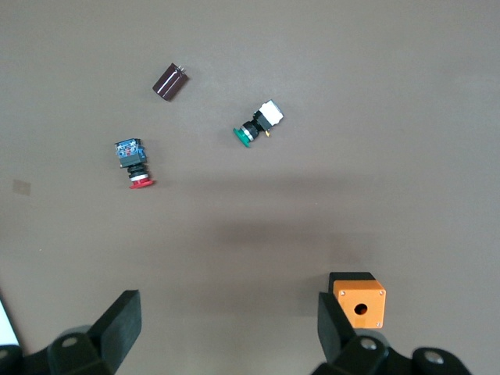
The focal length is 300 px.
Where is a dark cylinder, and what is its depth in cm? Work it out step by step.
Pixel: (170, 82)
Edges: (160, 95), (182, 68)
Size in the image = √((182 − 160)² + (95 − 68)²) = 35 px
Real size ≈ 5.4 cm
Depth = focal length × real size ÷ size in the image = 300 × 5.4 ÷ 35 = 46.3 cm
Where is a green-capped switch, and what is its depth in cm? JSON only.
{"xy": [258, 125], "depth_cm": 48.0}
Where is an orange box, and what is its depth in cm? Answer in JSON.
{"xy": [359, 301], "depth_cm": 49.6}
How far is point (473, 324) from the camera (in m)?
0.574
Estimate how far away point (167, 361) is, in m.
0.590
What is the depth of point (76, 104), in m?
0.492
